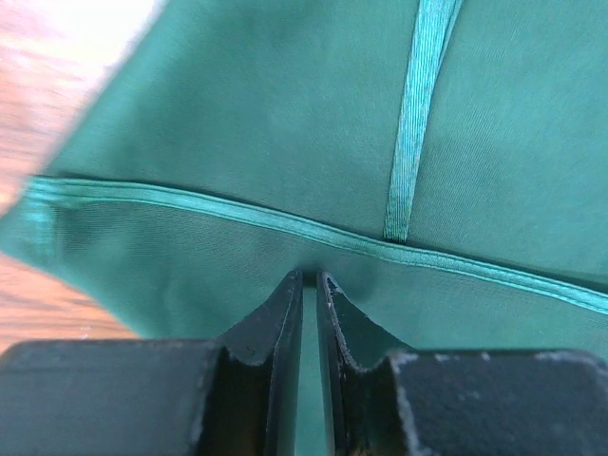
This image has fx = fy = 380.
camera-to-spot at pixel (337,343) distance (inches) ... 3.1
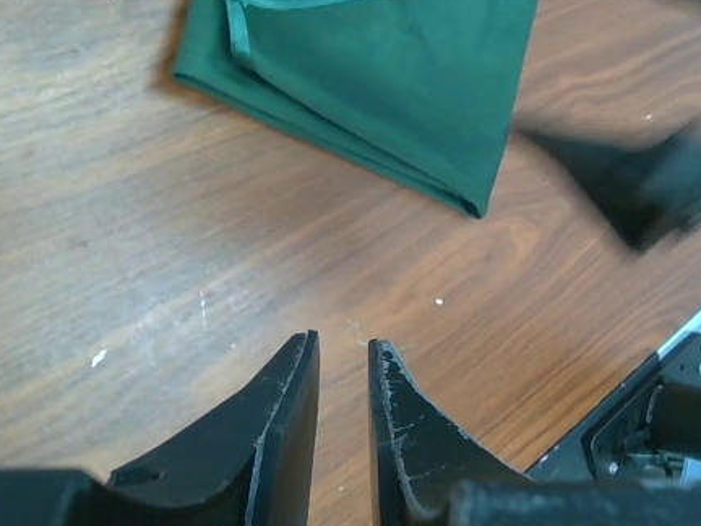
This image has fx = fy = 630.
camera-to-spot at pixel (185,416) distance (inches) ... 12.9
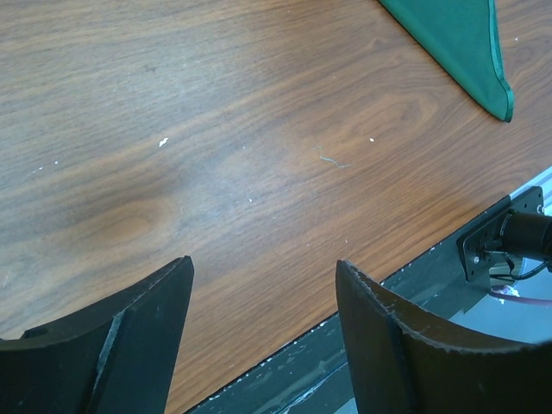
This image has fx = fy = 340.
camera-to-spot at pixel (203,23) distance (inches) ... 10.4
